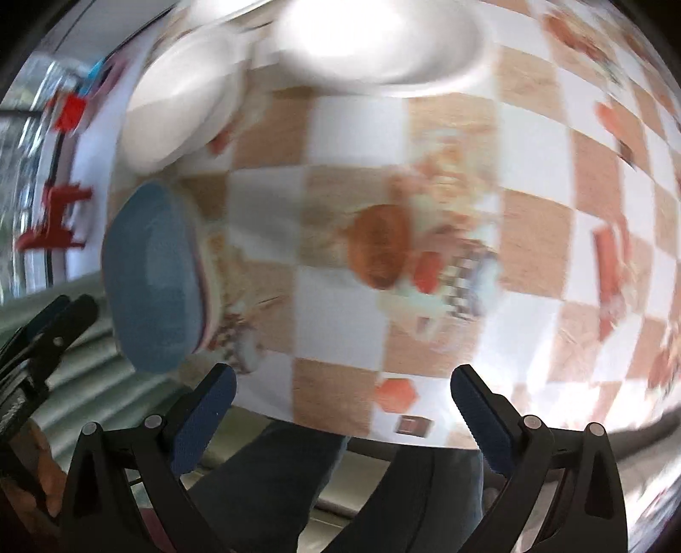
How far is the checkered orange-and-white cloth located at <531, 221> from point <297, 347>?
0.214 m
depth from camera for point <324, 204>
0.182 m
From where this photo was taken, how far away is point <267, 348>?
0.215 m
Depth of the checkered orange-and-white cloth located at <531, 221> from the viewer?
0.157 m
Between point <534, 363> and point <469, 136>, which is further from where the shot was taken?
point <534, 363>
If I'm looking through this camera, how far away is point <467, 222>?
0.167 m
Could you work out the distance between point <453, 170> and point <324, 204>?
0.096 m
